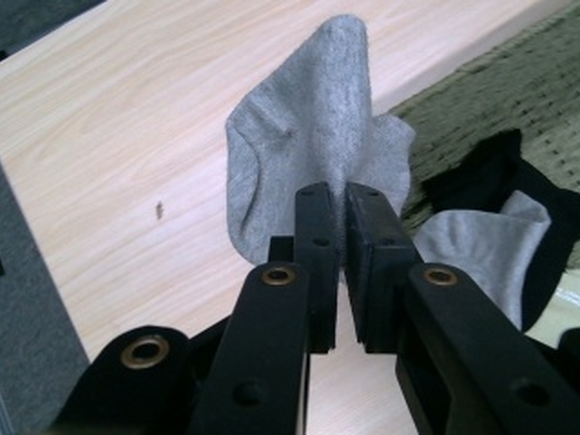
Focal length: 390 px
Input: Depth check: is the light wood table at x=125, y=136 in front of the grey sock at x=310, y=154 from the camera's point of view? Format: JSON
Output: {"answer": false}
Input: Is the surface at x=28, y=187 at a shallower depth than the surface at x=446, y=356? Format: JSON
Output: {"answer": false}
Input: Which of the surface at x=573, y=38 and the surface at x=129, y=57 is at the front, depth-wise? Format: JSON
Output: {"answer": "surface at x=573, y=38"}
Input: Determine the distance from the grey sock at x=310, y=154 to the light wood table at x=125, y=136. Measure in millimetres. Format: JSON
Output: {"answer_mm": 283}
Input: Is the distance from the camera to the surface at x=459, y=238 greater than the distance to the surface at x=484, y=307? Format: JSON
Output: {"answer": true}
Input: How far away from the viewer does the surface at x=165, y=156 sit in millimetres? Format: JSON
Output: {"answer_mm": 364}
